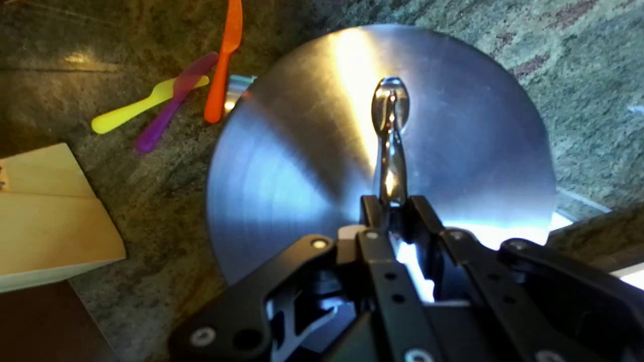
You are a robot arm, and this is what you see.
Pixel (220, 175) appears at a camera distance of 0.18 m.
Comparing the shiny arched handle located at (392, 165) and pixel (181, 34), the smaller distance from the camera belongs to the shiny arched handle located at (392, 165).
In this photo, of pixel (584, 198) and pixel (318, 182), the one closer to the camera is pixel (318, 182).
In camera coordinates, pixel (518, 216) has a depth of 0.19 m.
Between pixel (439, 19) and pixel (186, 237), the greater distance from the camera belongs to pixel (186, 237).
A string stretched from the shiny arched handle located at (392, 165) to pixel (186, 237) would measure 0.46 m.
